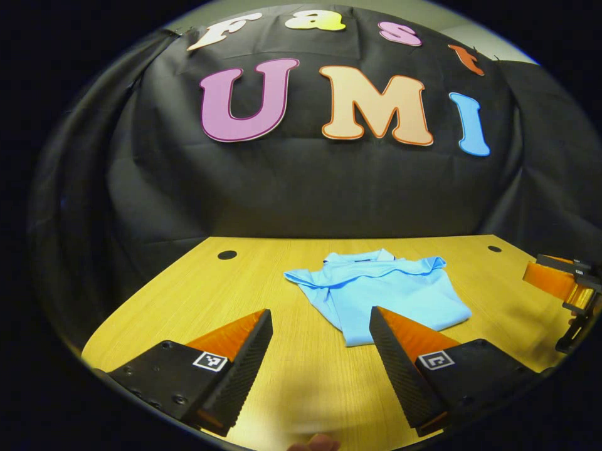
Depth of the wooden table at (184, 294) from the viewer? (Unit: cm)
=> 31.3 cm
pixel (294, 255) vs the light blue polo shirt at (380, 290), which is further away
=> Pixel (294, 255)
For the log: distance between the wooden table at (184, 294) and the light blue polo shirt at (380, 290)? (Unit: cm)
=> 36.2 cm
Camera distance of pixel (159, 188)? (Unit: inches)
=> 21.7 in
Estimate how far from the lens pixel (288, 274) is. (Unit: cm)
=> 38.8 cm
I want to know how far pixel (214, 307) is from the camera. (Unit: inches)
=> 11.4 in
